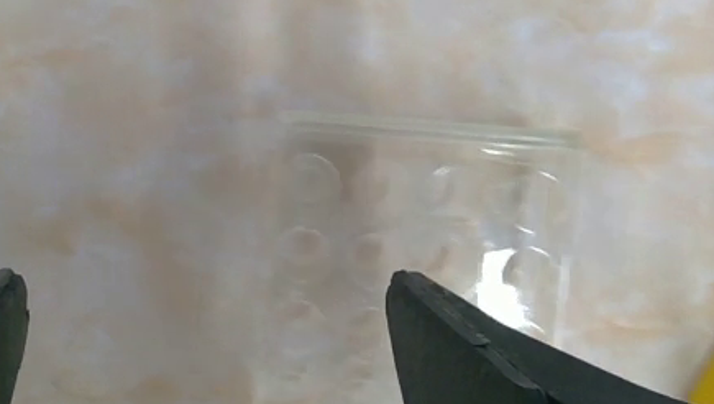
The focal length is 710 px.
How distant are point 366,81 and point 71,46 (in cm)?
9.3

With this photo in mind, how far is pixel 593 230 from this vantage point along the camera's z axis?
0.222 m

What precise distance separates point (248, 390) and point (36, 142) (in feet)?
0.336

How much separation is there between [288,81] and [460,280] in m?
0.079

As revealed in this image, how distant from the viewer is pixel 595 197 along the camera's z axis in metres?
0.222

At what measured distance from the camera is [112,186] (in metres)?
0.213

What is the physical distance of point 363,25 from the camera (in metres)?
0.217

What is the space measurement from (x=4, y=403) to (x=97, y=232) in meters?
0.094

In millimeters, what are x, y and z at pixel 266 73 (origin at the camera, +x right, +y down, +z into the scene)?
(-28, -40, 215)

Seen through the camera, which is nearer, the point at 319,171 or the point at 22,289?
the point at 22,289

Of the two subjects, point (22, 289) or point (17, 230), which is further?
point (17, 230)

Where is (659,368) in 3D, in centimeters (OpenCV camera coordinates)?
(8.6, 4.8, 22.4)

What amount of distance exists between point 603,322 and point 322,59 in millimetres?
113

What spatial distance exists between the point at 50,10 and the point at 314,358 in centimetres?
13.7

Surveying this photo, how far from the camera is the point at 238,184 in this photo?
0.216 m

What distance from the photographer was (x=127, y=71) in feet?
0.698

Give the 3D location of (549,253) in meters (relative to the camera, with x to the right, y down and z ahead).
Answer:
(0.055, 0.015, 0.222)

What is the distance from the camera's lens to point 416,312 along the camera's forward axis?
13.2 cm

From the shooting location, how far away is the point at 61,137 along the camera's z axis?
21.2cm

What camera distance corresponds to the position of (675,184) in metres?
0.223
